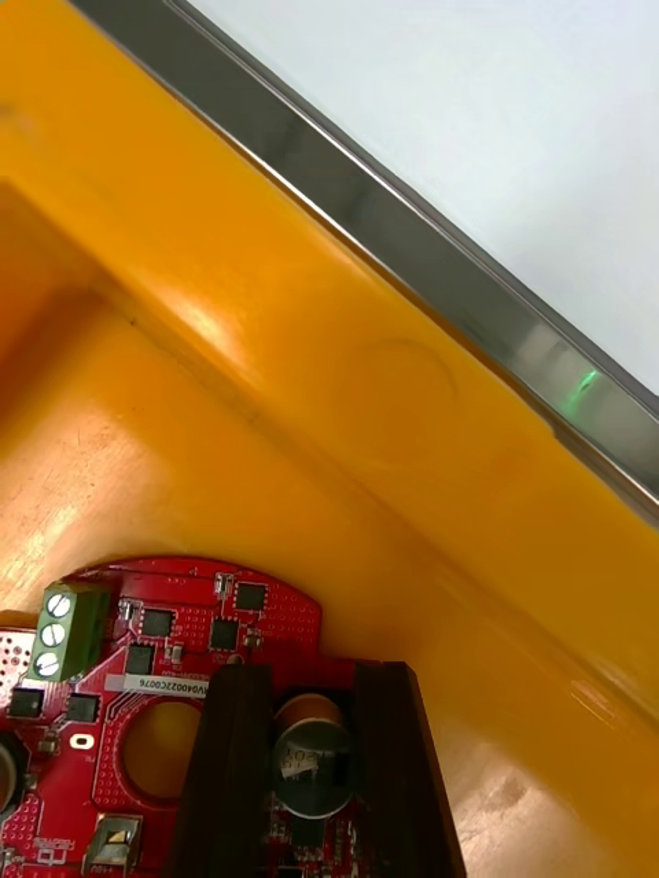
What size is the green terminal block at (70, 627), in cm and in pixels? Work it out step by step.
Physical size ≈ 1.7 cm
Opposite edges: (60, 681), (79, 583)
Size in pixels = √((79 − 60)² + (681 − 583)²) = 100 px
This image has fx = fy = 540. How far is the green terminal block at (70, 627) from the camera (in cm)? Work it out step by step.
Distance from the camera = focal length × physical size ÷ size in pixels = 540 × 1.7 ÷ 100 = 9.2 cm
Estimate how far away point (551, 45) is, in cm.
11.9
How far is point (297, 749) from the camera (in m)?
0.089
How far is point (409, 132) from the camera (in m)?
0.117
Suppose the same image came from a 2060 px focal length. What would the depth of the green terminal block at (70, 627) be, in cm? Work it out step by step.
Distance from the camera = focal length × physical size ÷ size in pixels = 2060 × 1.7 ÷ 100 = 35.0 cm
